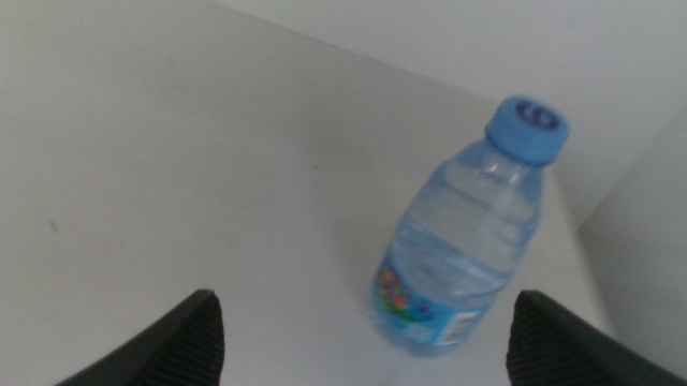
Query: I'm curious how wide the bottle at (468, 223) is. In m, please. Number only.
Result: 0.056
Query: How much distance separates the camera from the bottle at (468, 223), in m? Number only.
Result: 0.216
